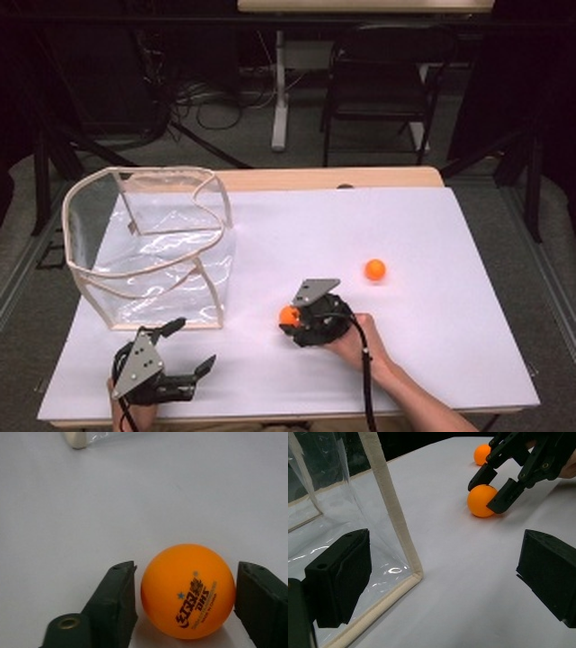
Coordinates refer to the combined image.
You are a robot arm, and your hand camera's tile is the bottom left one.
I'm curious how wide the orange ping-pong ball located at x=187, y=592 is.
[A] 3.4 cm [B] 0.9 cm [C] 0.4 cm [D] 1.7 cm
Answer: A
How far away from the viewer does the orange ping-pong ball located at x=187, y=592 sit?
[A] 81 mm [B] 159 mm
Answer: A
